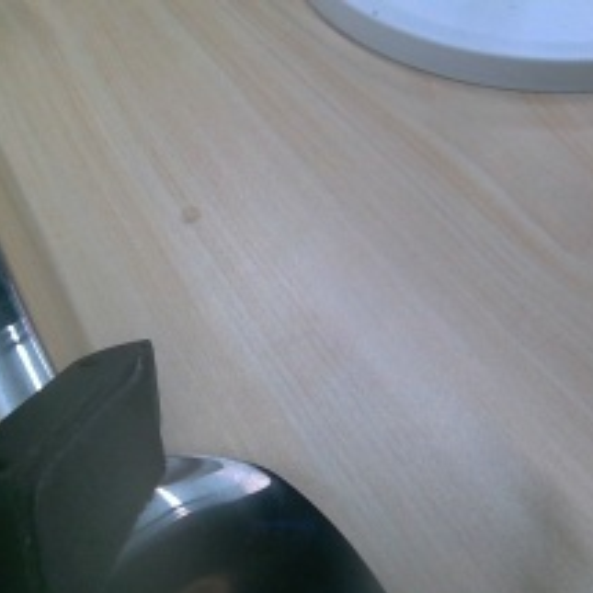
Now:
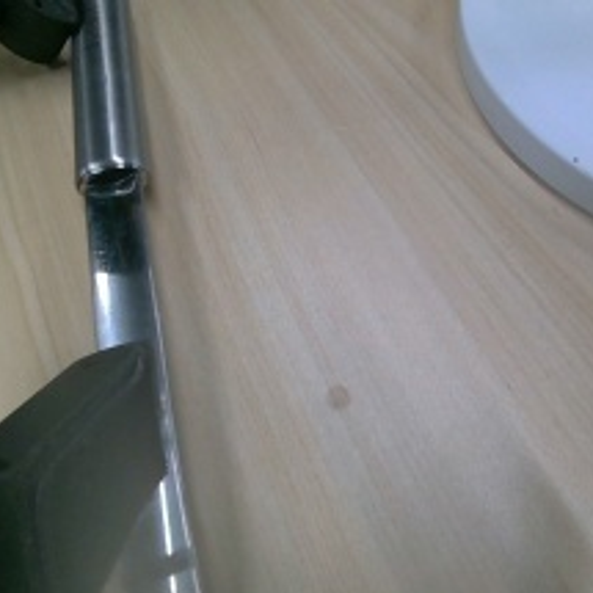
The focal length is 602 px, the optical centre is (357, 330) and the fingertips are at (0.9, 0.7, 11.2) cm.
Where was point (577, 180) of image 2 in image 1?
[381, 32]
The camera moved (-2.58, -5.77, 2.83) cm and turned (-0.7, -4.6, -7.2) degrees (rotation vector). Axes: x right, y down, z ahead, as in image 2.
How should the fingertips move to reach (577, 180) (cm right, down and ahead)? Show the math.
Match in image 1: (381, 32)
Lens distortion: small
With the camera's turn undone = (381, 32) rotated by (0.7, 4.6, 7.2) degrees = (468, 29)
Parallax in y = 29 − 180 = -151 px
Pixels from centre = 29 − 330 = -301 px
Depth = (focal length × move down − pixels from centre × move ahead) ÷ parallax = (602 × (-5.77) − (-301) × 2.83) ÷ (-151) = (-3473.54 − (-851.83)) ÷ (-151) = -2621.71 ÷ (-151) = 17.4 cm
Right of the camera = (x − centre x) × depth ÷ focal length = (577 − 357) × 17.4 ÷ 602 = 6.4 cm
Down from the camera = (y − centre y) × depth ÷ focal length = (180 − 330) × 17.4 ÷ 602 = -4.3 cm
From the fingertips = (right, down, depth) − fingertips = (6.4, -4.3, 17.4) − (0.9, 0.7, 11.2) = (5.5, -5.0, 6.2) cm
Between the fingers? no
